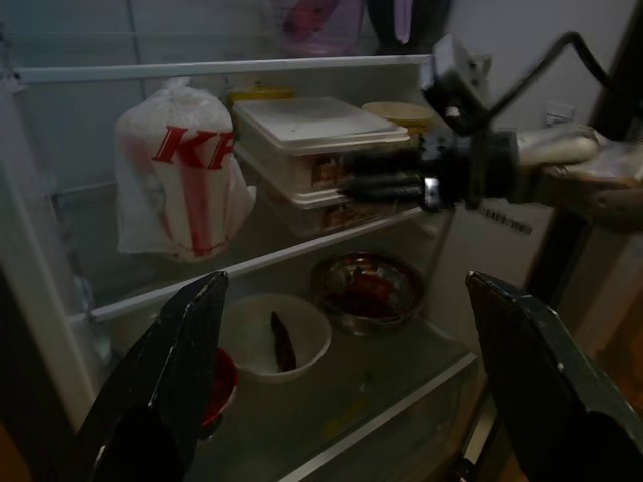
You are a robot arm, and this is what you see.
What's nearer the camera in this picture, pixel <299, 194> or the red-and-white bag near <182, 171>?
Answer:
the red-and-white bag near <182, 171>
